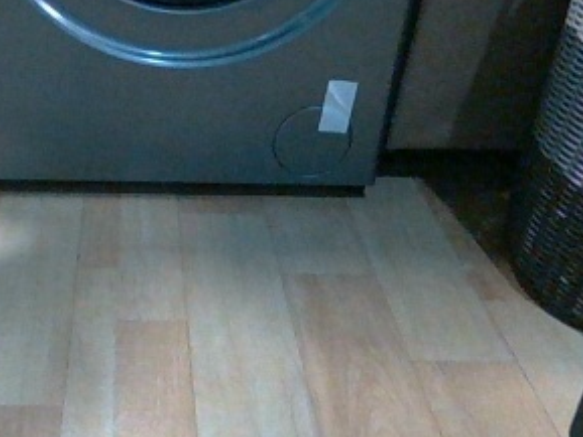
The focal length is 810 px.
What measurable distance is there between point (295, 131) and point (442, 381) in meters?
0.413

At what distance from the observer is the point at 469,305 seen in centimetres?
106.5

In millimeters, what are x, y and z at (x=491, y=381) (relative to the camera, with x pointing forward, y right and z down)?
(947, 222, 186)

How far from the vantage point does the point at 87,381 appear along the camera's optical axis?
2.742 feet

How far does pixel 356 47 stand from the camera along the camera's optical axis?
1098mm

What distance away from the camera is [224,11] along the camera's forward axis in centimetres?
102.9

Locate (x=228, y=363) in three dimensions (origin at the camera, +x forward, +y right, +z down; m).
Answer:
(0.901, -0.071, 0.163)

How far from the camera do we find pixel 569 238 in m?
1.036

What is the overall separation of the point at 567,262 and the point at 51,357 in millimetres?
631

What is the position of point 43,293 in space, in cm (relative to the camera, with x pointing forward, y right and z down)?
(94.4, -30.0, 9.0)

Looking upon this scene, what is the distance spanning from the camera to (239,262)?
1.062m

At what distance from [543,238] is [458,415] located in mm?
296

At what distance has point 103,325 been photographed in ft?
3.003

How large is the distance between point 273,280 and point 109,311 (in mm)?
218

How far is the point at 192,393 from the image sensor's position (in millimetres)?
851

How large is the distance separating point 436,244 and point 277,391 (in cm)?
39.9

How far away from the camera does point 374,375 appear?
36.42 inches

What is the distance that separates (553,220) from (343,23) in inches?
14.21
